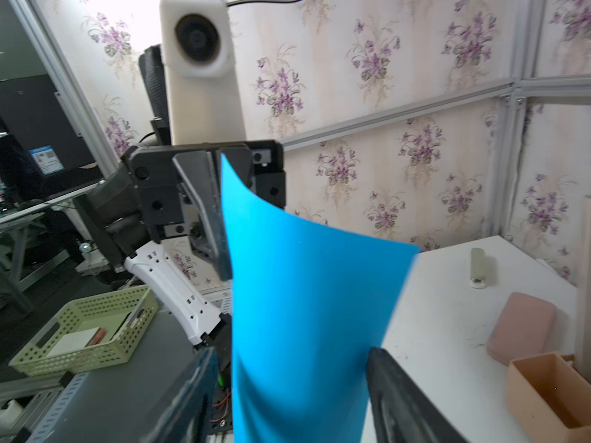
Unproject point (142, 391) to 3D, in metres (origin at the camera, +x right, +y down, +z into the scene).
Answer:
(-0.349, 0.360, 0.553)

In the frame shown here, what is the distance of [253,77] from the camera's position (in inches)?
23.09

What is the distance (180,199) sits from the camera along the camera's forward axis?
162 millimetres

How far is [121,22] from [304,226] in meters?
0.716

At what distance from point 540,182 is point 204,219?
82.6 cm

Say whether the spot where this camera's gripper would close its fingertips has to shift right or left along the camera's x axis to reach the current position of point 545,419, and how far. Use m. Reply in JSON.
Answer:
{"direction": "right", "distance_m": 0.320}

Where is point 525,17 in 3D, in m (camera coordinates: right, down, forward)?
(0.491, -0.409, 0.547)

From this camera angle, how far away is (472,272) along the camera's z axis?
61.0 cm

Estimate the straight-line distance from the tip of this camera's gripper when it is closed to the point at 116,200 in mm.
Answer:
387

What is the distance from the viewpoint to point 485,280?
1.954 feet

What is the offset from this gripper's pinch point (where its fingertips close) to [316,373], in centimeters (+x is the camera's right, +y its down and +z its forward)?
(0.9, -0.5, -1.6)

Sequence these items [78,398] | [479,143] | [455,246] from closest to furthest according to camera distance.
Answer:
1. [78,398]
2. [479,143]
3. [455,246]

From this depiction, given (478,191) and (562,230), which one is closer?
(562,230)

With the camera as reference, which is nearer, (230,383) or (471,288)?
(230,383)

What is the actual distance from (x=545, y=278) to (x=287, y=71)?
0.743 meters

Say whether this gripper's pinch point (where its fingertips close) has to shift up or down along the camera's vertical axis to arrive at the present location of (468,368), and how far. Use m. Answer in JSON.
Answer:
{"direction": "down", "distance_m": 0.198}

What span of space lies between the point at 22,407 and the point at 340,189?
38.11 inches

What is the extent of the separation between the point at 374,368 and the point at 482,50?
2.561 feet

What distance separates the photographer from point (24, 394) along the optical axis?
2.005 ft

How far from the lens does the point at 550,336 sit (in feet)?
1.532

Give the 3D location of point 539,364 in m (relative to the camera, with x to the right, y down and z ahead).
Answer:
(0.355, 0.194, 0.375)

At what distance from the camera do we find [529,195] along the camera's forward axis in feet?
2.175

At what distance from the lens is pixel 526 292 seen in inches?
22.30

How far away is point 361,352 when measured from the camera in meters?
0.082

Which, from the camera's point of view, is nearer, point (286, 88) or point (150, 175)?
point (150, 175)

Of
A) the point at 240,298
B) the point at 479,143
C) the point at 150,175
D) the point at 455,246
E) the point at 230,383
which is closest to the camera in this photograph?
the point at 240,298

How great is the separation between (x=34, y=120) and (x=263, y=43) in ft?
2.077
